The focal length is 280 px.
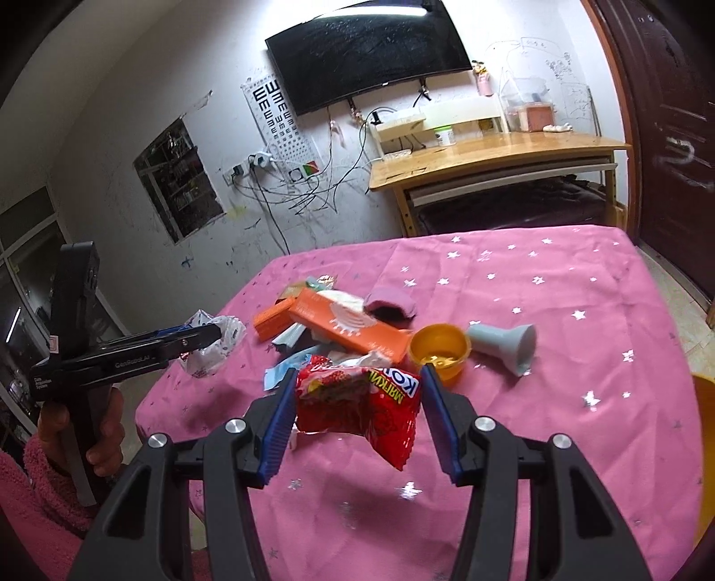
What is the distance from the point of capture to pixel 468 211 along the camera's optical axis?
1.049 meters

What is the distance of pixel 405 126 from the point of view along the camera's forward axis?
1168mm

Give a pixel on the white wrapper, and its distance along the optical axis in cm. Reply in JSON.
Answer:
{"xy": [215, 344], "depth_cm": 20.3}

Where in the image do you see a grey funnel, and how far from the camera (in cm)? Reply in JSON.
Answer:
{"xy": [505, 347], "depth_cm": 15.4}

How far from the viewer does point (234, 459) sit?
0.202 feet

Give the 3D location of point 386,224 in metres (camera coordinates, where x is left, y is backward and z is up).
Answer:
(-0.159, -1.551, 0.472)

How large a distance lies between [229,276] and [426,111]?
167.8 cm

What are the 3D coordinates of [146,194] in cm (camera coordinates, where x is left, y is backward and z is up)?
(158.8, -146.9, 82.5)

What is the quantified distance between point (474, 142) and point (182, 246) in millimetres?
2024

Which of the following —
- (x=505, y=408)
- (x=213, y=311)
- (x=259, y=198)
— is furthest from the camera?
(x=213, y=311)

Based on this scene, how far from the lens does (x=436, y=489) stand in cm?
12.0

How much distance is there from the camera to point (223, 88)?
108.1cm

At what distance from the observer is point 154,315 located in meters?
2.164

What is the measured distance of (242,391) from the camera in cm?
24.3

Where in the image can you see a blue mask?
(286,371)

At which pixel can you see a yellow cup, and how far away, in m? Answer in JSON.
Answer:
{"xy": [440, 349], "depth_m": 0.193}

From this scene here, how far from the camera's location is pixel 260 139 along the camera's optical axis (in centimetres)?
129.0

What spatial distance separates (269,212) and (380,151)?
0.727m

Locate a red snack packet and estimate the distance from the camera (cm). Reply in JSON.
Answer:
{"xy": [358, 407], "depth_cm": 10.8}

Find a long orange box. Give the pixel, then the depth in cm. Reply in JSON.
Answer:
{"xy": [349, 326], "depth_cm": 19.8}

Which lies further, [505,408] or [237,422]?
[505,408]

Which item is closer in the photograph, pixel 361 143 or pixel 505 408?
pixel 505 408
